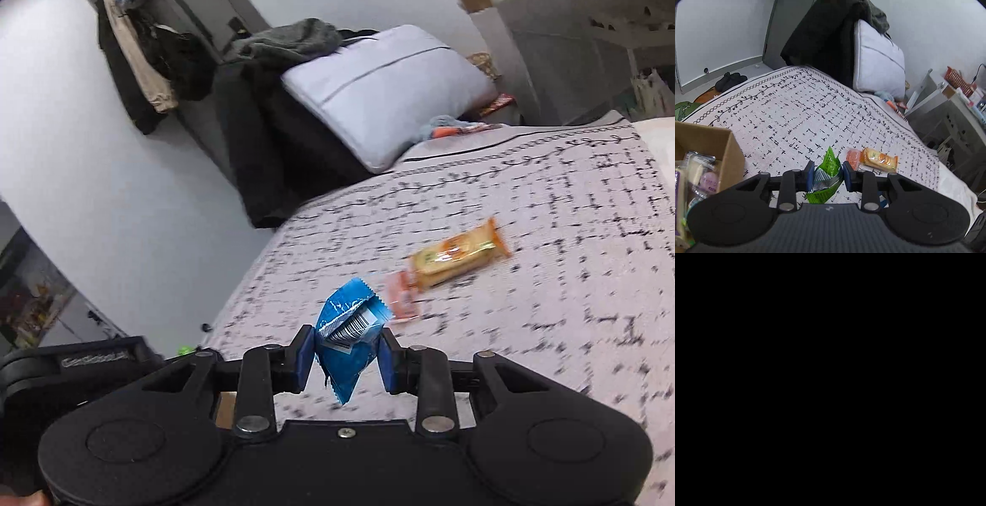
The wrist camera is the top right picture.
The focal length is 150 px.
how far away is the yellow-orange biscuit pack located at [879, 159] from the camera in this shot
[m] 0.302 m
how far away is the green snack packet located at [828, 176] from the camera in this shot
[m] 0.134 m
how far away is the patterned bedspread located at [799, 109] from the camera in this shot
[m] 0.349 m
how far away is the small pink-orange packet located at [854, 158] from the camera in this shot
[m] 0.292 m
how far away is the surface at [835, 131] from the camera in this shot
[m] 0.341 m
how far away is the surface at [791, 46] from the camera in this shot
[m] 0.435 m
